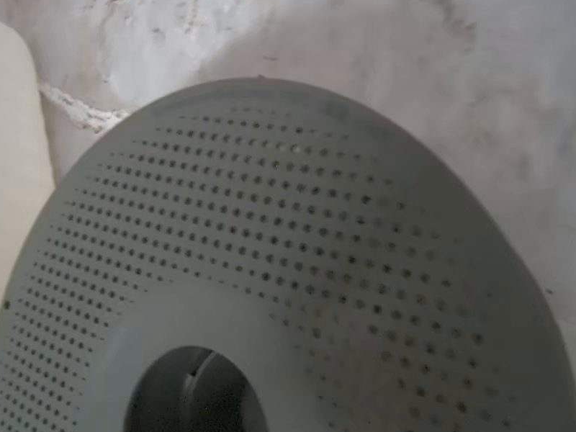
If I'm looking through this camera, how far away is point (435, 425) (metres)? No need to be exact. It's roughly 0.10 m from the lens.
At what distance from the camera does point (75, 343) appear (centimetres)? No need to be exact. I'd say 16 cm.
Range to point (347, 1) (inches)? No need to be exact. 8 in or so.
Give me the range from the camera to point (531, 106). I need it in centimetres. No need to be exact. 17 cm, roughly.
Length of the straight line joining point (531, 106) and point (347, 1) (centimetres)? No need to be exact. Roughly 9 cm in a straight line.
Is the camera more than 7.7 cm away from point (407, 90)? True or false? true
